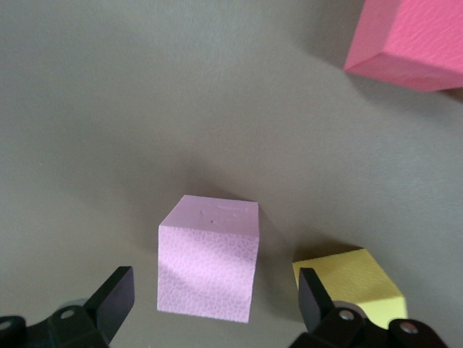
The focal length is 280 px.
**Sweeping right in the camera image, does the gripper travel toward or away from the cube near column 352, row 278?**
toward

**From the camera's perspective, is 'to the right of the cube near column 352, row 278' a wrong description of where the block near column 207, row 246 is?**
yes

